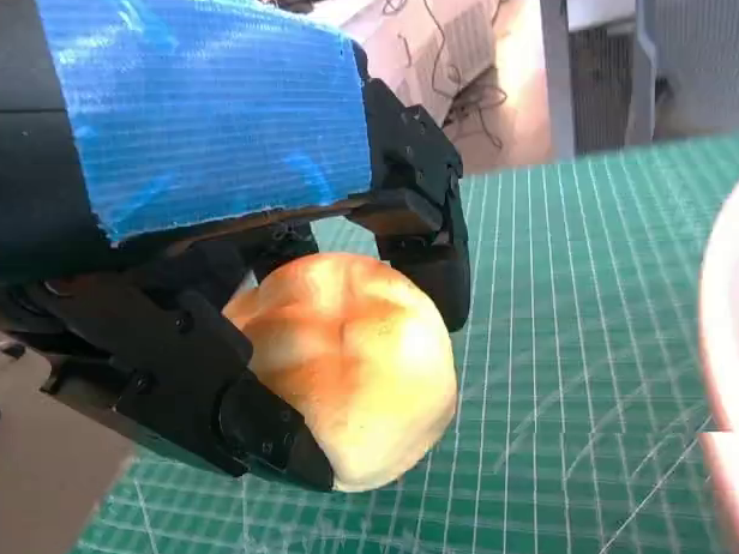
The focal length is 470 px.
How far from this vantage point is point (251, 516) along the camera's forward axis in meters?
0.177

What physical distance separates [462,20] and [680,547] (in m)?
2.624

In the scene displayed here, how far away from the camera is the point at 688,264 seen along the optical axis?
217mm

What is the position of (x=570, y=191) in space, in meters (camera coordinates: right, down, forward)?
(0.126, -0.054, 0.296)

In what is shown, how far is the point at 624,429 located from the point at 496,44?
3.435m

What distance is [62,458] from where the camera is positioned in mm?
1191

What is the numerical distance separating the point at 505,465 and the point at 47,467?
1410mm

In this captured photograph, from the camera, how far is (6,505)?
1.121m

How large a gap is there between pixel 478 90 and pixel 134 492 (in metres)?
2.666

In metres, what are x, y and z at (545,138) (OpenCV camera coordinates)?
(0.698, -0.550, 1.871)

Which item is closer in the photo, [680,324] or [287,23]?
[287,23]

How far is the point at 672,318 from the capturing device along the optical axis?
0.640ft

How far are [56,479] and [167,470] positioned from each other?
1230mm

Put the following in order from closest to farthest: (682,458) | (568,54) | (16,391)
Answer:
(682,458) → (568,54) → (16,391)

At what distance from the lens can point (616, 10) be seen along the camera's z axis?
2.700ft

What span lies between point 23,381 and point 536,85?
2.517m

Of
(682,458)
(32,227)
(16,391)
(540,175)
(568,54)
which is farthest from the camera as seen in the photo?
(16,391)

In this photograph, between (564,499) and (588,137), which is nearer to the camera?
(564,499)

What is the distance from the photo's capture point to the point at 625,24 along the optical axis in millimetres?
836

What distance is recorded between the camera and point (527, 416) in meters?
0.178

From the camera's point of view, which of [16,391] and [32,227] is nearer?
[32,227]

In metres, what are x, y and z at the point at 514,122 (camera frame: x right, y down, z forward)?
(0.635, -0.677, 2.071)

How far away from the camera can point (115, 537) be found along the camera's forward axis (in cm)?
18.5
